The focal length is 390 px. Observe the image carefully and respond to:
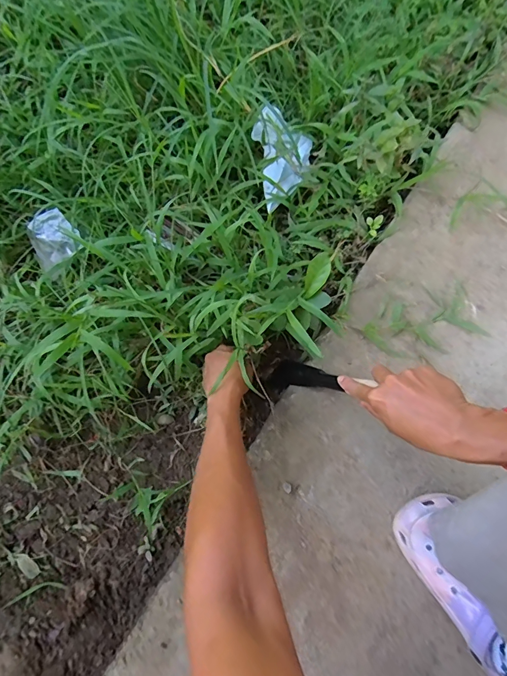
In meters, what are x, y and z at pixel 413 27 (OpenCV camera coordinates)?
(0.294, -0.570, 0.708)

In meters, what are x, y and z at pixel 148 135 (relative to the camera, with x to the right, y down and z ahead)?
(-0.151, -0.290, 0.555)

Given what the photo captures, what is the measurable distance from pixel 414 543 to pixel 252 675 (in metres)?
0.314

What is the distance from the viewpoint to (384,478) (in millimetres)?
505

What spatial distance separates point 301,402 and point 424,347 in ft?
0.620

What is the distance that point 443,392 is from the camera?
363 millimetres

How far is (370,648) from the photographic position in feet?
1.518

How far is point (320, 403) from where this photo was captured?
531 millimetres

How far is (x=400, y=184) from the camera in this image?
0.594 meters

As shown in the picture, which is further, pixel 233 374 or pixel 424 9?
pixel 424 9

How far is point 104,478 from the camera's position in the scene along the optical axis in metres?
0.587

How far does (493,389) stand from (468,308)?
117 mm

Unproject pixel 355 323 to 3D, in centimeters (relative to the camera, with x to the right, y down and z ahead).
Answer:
(14.8, -2.1, 55.9)

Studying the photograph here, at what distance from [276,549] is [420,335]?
34.4cm

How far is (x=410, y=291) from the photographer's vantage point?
22.03 inches

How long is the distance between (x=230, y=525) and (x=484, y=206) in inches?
22.35

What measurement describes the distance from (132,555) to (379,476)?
1.225ft

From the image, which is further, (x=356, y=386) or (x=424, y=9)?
(x=424, y=9)

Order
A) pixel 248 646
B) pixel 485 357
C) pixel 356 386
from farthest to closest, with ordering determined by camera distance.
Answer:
pixel 485 357 → pixel 356 386 → pixel 248 646

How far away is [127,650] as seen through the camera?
0.469 metres

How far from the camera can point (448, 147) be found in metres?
0.613

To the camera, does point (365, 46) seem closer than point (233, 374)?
No

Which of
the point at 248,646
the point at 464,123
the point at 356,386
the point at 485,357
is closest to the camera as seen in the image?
the point at 248,646
